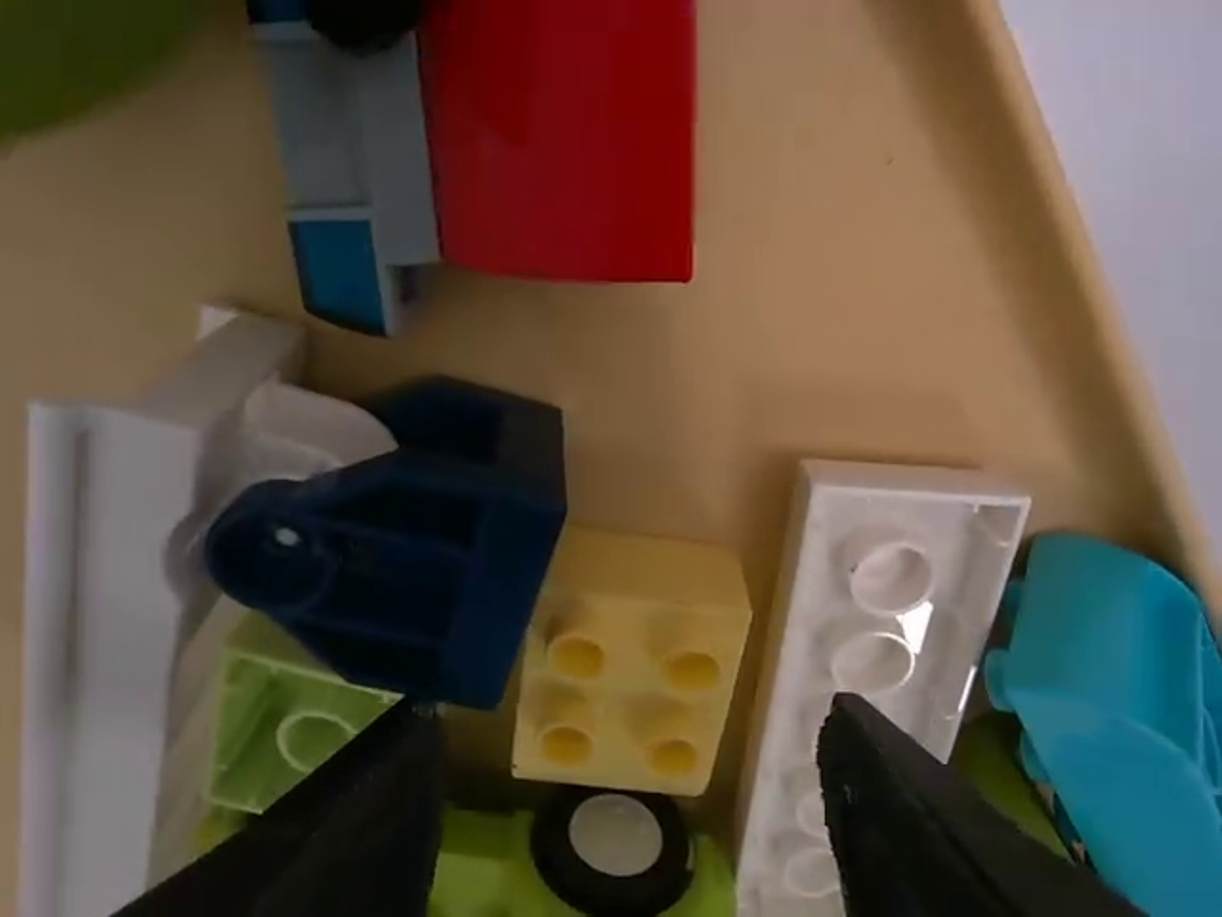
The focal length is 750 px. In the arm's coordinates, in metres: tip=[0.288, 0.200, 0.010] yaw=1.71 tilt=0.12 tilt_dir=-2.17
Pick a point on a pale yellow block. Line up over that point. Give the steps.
Pale yellow block: at (631, 660)
Where the gripper would land: (641, 655)
Error right in the picture ~ -0.002 m
Error up in the picture ~ -0.001 m
Picture right, in the arm's axes = (cos(yaw), sin(yaw)) = (cos(1.71), sin(1.71)) = (-0.139, 0.990)
Picture up, in the arm's axes = (-sin(yaw), cos(yaw)) = (-0.990, -0.139)
Move = error right * picture right + error up * picture up = -0.002 * (-0.139, 0.990) + (-0.001) * (-0.990, -0.139) = (0.001, -0.002) m
New position = tip + move = (0.288, 0.200) + (0.001, -0.002) = (0.289, 0.198) m
Length of the move = sqrt(0.001**2 + (-0.002)**2) = 0.002 m
Already lined up (within 0.02 m)? 0.002 < 0.02, so yes
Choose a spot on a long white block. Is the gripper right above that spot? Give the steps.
Long white block: at (869, 660)
Where the gripper would land: (641, 655)
Error right in the picture ~ 0.037 m
Error up in the picture ~ -0.008 m
Picture right, in the arm's axes = (cos(yaw), sin(yaw)) = (cos(1.71), sin(1.71)) = (-0.139, 0.990)
Picture up, in the arm's axes = (-sin(yaw), cos(yaw)) = (-0.990, -0.139)
Move = error right * picture right + error up * picture up = 0.037 * (-0.139, 0.990) + (-0.008) * (-0.990, -0.139) = (0.003, 0.038) m
New position = tip + move = (0.288, 0.200) + (0.003, 0.038) = (0.291, 0.238) m
Length of the move = sqrt(0.003**2 + 0.038**2) = 0.038 m
Lined up (within 0.02 m)? 0.038 >= 0.02, so no
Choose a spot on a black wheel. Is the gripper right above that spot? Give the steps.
Black wheel: at (611, 849)
Where the gripper would land: (641, 655)
Error right in the picture ~ -0.005 m
Error up in the picture ~ -0.044 m
Picture right, in the arm's axes = (cos(yaw), sin(yaw)) = (cos(1.71), sin(1.71)) = (-0.139, 0.990)
Picture up, in the arm's axes = (-sin(yaw), cos(yaw)) = (-0.990, -0.139)
Move = error right * picture right + error up * picture up = -0.005 * (-0.139, 0.990) + (-0.044) * (-0.990, -0.139) = (0.044, 0.001) m
New position = tip + move = (0.288, 0.200) + (0.044, 0.001) = (0.332, 0.201) m
Length of the move = sqrt(0.044**2 + 0.001**2) = 0.044 m
Lined up (within 0.02 m)? 0.044 >= 0.02, so no
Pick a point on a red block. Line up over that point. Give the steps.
Red block: at (564, 144)
Where the gripper would land: (641, 655)
Error right in the picture ~ -0.007 m
Error up in the picture ~ 0.070 m
Picture right, in the arm's axes = (cos(yaw), sin(yaw)) = (cos(1.71), sin(1.71)) = (-0.139, 0.990)
Picture up, in the arm's axes = (-sin(yaw), cos(yaw)) = (-0.990, -0.139)
Move = error right * picture right + error up * picture up = -0.007 * (-0.139, 0.990) + 0.070 * (-0.990, -0.139) = (-0.068, -0.017) m
New position = tip + move = (0.288, 0.200) + (-0.068, -0.017) = (0.220, 0.183) m
Length of the move = sqrt((-0.068)**2 + (-0.017)**2) = 0.070 m
Already lined up (within 0.02 m)? 0.070 >= 0.02, so no
